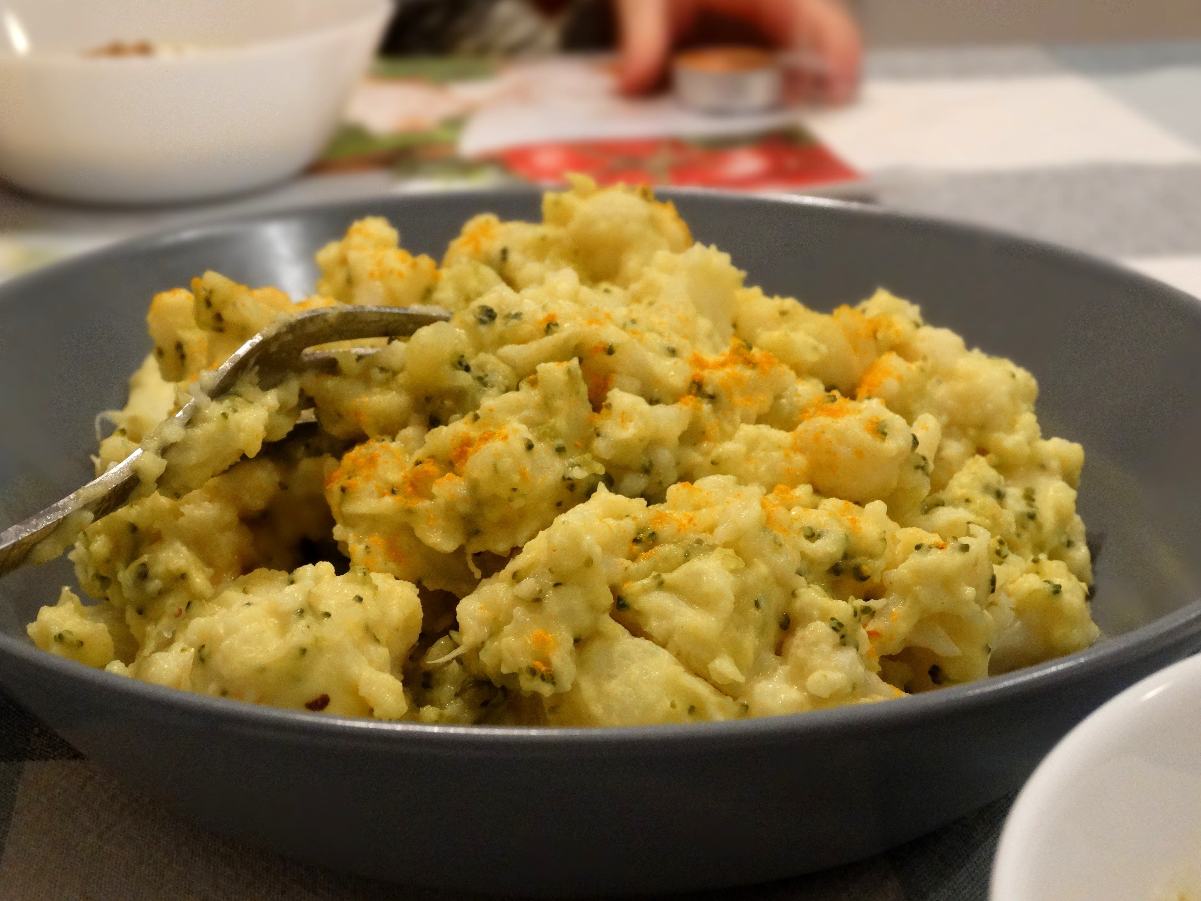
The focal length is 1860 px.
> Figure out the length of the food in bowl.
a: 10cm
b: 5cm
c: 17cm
c
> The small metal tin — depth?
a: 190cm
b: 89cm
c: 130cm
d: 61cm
d
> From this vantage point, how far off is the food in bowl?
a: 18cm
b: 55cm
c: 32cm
c
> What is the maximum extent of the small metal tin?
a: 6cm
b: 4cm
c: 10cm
b
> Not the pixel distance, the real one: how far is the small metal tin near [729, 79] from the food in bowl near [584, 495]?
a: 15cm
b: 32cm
b
